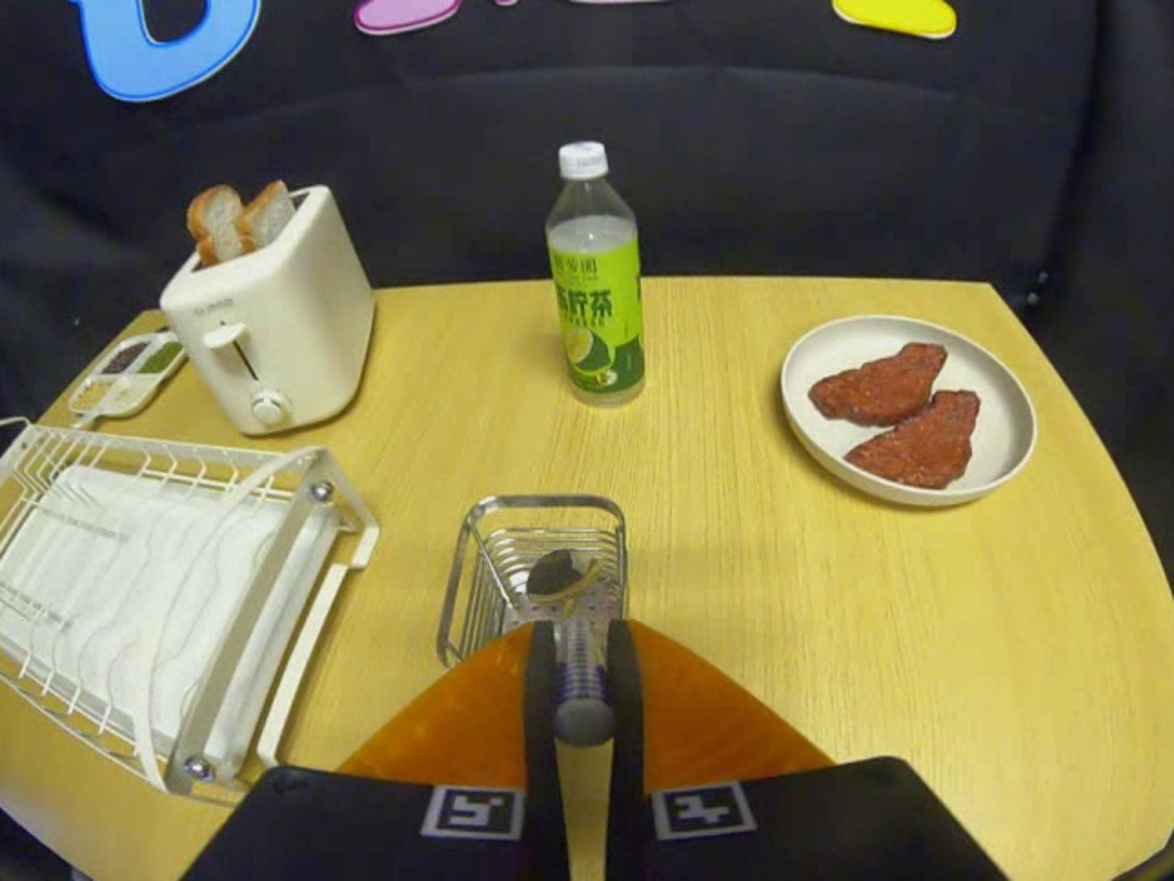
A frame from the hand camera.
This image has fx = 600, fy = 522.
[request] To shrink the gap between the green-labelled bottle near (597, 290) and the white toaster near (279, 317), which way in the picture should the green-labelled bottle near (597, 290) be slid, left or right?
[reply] Left.
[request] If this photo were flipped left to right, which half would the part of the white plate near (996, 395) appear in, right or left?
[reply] Left.
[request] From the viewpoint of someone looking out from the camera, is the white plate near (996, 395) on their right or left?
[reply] Right.
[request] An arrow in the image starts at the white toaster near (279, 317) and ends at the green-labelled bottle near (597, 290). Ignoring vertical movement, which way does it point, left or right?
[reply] Right.
